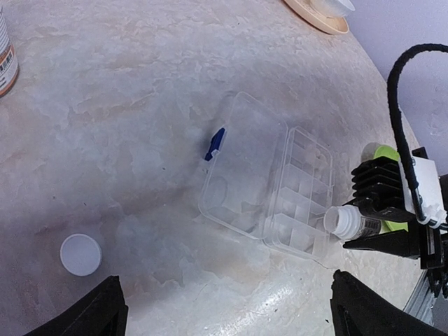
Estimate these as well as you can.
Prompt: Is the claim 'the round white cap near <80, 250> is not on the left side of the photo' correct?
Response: No

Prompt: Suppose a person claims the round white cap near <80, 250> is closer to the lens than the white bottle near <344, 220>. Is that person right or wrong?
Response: Right

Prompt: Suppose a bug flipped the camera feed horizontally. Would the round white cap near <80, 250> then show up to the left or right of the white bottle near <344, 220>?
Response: Right

